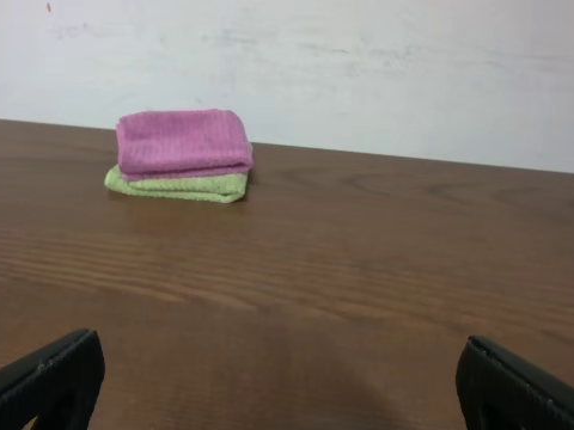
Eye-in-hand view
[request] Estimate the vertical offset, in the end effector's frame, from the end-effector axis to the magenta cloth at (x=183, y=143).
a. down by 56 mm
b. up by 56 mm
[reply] a. down by 56 mm
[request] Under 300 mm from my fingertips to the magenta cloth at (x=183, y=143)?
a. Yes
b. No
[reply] b. No
